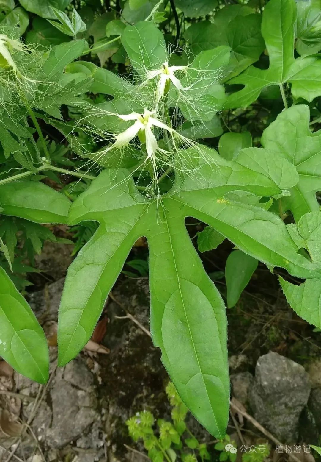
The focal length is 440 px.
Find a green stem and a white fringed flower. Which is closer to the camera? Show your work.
Green stem: pixel (39, 133), depth ≈ 31.1 cm
White fringed flower: pixel (145, 127), depth ≈ 26.7 cm
Compare the depths: 26.7 < 31.1
Closer: white fringed flower
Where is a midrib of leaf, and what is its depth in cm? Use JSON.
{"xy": [186, 315], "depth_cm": 26.9}
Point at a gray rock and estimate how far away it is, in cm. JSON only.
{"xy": [280, 395], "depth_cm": 46.6}
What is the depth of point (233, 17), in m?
0.395
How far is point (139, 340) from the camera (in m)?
0.514
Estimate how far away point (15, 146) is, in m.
0.297
